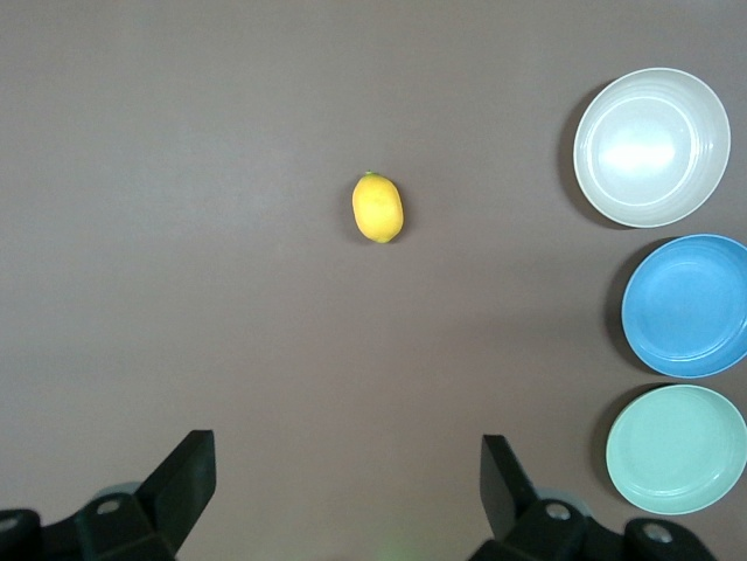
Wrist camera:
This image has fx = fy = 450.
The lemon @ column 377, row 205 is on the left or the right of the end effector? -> Right
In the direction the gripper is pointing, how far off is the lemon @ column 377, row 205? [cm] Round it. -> 40 centimetres
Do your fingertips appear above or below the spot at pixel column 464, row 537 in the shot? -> Above
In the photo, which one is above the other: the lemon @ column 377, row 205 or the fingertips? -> The lemon @ column 377, row 205
